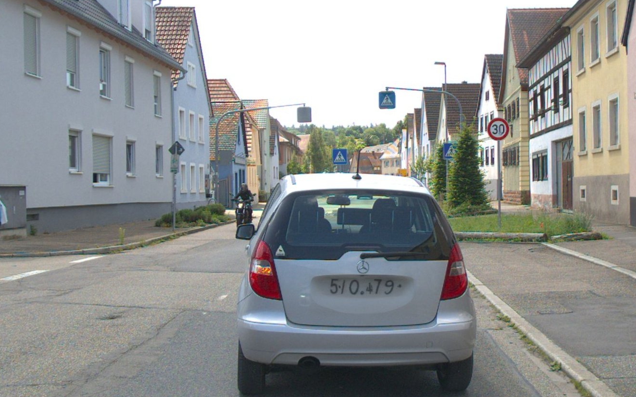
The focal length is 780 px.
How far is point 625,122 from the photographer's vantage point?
22903 mm

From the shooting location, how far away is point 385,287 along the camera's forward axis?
17.5ft

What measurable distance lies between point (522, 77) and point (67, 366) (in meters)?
39.8

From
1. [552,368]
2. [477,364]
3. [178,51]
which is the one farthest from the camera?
[178,51]

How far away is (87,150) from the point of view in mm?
26165

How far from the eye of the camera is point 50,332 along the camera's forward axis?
8280 mm

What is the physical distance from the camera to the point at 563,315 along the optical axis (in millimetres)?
8814

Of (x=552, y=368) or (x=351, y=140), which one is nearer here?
(x=552, y=368)

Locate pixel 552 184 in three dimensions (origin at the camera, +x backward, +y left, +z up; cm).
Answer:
(-3395, -1042, 60)

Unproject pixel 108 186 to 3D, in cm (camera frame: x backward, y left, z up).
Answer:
(-2850, 752, 43)

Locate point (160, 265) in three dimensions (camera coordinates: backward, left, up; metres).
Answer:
(-15.34, 3.05, -1.23)

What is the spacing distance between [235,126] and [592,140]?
29.5m

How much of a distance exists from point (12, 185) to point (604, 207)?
18195mm

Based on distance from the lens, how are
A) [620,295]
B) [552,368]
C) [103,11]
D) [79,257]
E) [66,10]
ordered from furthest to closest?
[103,11] → [66,10] → [79,257] → [620,295] → [552,368]

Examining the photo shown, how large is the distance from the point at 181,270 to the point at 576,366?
9.14 m

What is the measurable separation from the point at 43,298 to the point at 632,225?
1666cm

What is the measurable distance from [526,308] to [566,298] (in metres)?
0.90

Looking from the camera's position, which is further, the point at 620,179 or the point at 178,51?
the point at 178,51

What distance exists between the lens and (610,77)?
2429 centimetres

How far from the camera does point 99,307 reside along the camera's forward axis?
9.87 metres

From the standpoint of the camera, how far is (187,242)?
21.9 m

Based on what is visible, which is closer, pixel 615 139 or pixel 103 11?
pixel 615 139

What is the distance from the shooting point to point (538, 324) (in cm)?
840
